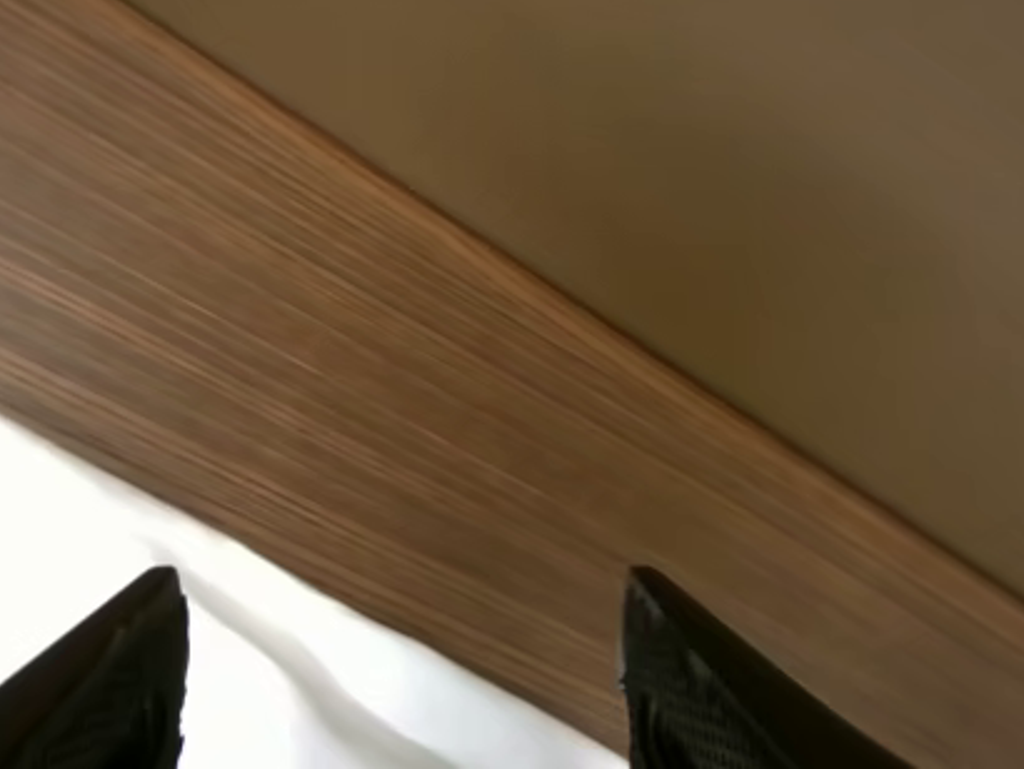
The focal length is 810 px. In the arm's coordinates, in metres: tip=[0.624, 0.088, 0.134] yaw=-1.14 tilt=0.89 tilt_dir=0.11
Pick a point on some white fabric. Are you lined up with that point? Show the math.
White fabric: pixel (18, 535)
Going straight down, the gripper lands at: (216, 621)
Offset right in the image ≈ -0.053 m
Offset up in the image ≈ 0.020 m
Image right, in the arm's axes = (cos(yaw), sin(yaw)) = (cos(-1.14), sin(-1.14)) = (0.418, -0.909)
Image up, in the arm's axes = (-sin(yaw), cos(yaw)) = (0.909, 0.418)
Move = offset right × image right + offset up × image up = -0.053 × (0.418, -0.909) + 0.020 × (0.909, 0.418) = (-0.004, 0.057) m
New position = tip + move = (0.624, 0.088) + (-0.004, 0.057) = (0.620, 0.145) m
Distance to move = √((-0.004)² + 0.057²) = 0.057 m
Lined up (within 0.02 m)? 0.057 ≥ 0.02, so no
